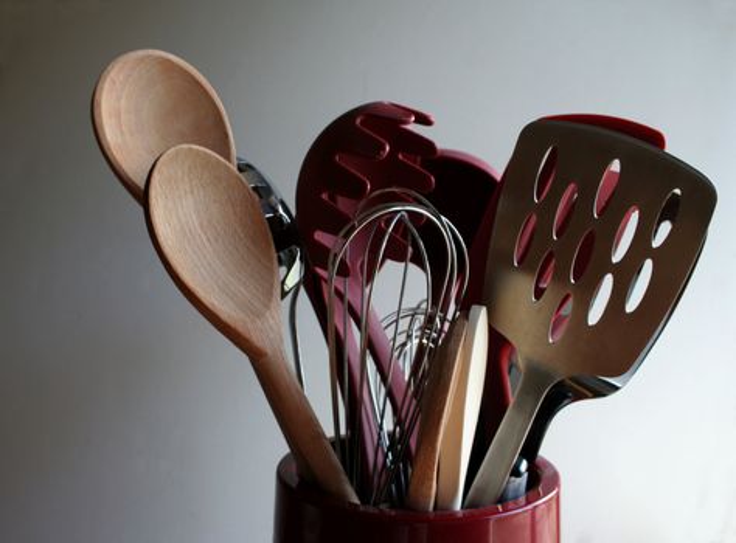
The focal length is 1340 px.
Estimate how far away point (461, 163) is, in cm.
74.2
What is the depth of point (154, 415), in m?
0.92
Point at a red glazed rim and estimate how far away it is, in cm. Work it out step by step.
Location: (435, 517)
Opposite edges: (280, 483), (550, 498)
Size in pixels = √((550 − 280)² + (498 − 483)²) = 270 px
Physical size ≈ 13.4 cm
Depth = focal length × physical size ÷ size in pixels = 1340 × 13.4 ÷ 270 = 66.5 cm
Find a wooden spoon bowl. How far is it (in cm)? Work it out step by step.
Location: (156, 114)
Opposite edges: (92, 118), (224, 109)
Size in pixels = √((224 − 92)² + (118 − 109)²) = 132 px
Physical size ≈ 7.0 cm
Depth = focal length × physical size ÷ size in pixels = 1340 × 7.0 ÷ 132 = 71.1 cm
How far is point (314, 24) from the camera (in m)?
0.90
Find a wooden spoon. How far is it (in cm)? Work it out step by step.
Location: (236, 287)
Opposite edges: (171, 151), (342, 498)
Size in pixels = √((342 − 171)² + (498 − 151)²) = 387 px
Physical size ≈ 19.0 cm
Depth = focal length × physical size ÷ size in pixels = 1340 × 19.0 ÷ 387 = 65.8 cm
